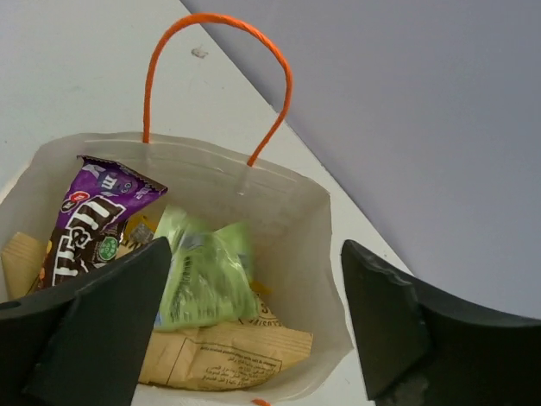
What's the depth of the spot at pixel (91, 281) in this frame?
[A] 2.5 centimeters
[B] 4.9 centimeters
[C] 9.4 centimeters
C

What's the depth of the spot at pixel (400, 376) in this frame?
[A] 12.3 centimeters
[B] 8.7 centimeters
B

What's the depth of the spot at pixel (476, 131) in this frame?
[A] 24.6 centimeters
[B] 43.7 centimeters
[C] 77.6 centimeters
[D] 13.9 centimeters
B

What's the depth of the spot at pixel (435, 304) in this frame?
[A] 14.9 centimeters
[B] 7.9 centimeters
B

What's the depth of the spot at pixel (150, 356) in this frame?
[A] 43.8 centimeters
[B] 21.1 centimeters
B

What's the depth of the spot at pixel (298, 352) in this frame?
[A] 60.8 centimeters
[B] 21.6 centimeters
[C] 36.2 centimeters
B

